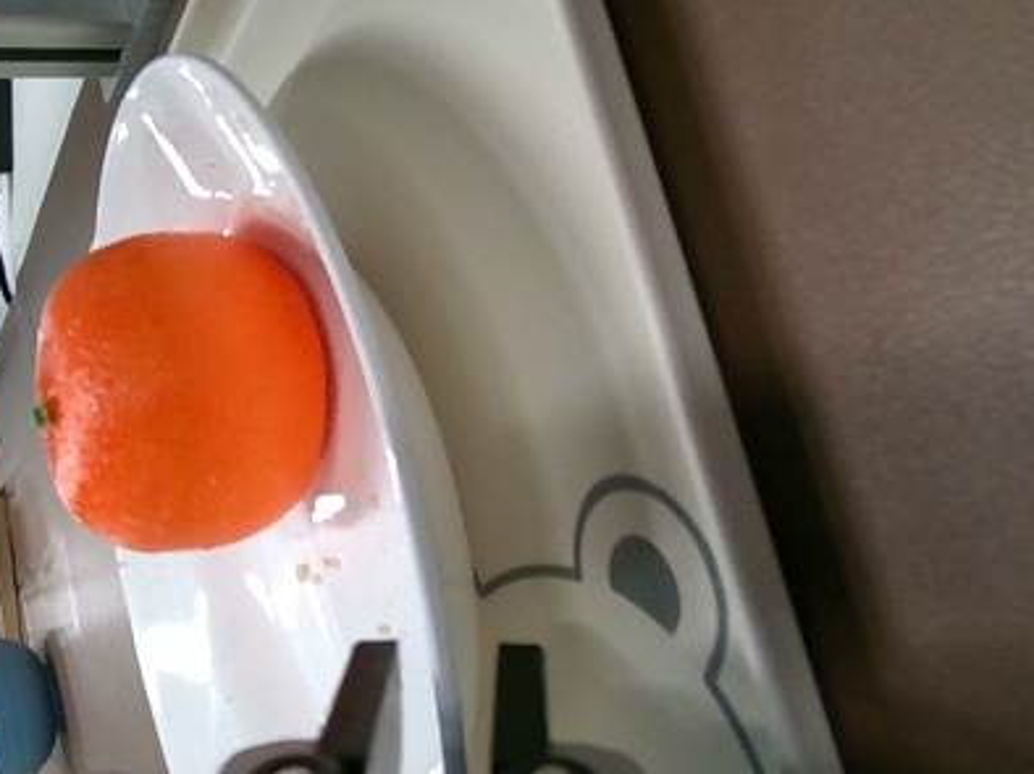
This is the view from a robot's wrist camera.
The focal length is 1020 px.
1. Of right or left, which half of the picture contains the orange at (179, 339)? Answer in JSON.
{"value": "left"}
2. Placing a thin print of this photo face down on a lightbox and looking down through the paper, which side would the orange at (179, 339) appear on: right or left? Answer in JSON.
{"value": "right"}
